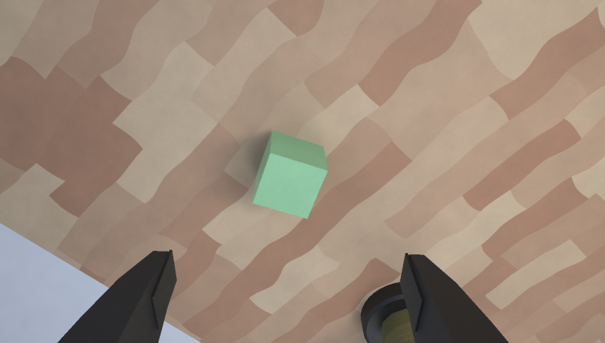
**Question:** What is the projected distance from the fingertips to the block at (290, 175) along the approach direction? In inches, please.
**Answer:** 7.2 inches forward.

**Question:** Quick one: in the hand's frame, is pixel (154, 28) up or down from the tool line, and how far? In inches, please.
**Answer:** 1.0 inches up relative to the gripper axis.

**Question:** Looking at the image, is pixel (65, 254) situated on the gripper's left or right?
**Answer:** left

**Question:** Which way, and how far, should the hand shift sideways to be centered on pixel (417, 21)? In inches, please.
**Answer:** For pixel (417, 21): 3.7 inches right.

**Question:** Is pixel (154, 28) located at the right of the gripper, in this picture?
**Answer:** No

